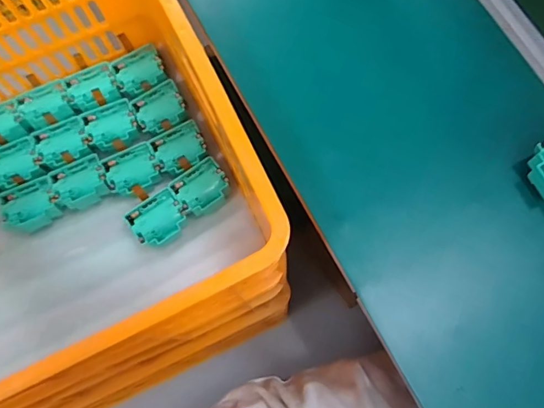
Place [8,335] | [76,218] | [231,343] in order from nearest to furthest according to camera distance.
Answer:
[8,335] < [76,218] < [231,343]

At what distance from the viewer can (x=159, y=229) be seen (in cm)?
60.2

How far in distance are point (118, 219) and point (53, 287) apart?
0.423ft

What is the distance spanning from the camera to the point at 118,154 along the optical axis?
654 mm

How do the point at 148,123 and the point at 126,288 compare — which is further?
the point at 148,123

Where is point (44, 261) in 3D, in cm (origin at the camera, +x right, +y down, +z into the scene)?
(-32.6, 8.6, 63.7)

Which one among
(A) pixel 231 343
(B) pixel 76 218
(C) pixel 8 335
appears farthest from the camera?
(A) pixel 231 343

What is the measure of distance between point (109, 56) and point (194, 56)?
31.5cm

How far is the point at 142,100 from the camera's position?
687 millimetres

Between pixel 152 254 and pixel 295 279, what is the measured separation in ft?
1.776

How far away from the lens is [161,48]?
0.712 metres

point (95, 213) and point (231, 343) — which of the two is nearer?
point (95, 213)

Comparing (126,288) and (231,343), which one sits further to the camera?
(231,343)

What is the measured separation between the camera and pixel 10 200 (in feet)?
2.071

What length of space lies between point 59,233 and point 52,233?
1.1 centimetres

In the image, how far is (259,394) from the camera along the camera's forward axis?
1.957 ft

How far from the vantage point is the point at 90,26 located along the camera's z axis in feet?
2.154

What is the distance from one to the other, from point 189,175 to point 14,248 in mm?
274

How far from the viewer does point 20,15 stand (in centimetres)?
59.8

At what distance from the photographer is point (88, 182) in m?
0.641

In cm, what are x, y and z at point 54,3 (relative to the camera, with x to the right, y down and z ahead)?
(-28.0, -25.6, 60.3)

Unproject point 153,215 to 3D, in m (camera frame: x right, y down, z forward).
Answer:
(-0.163, 0.018, 0.611)

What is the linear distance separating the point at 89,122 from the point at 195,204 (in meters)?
0.215
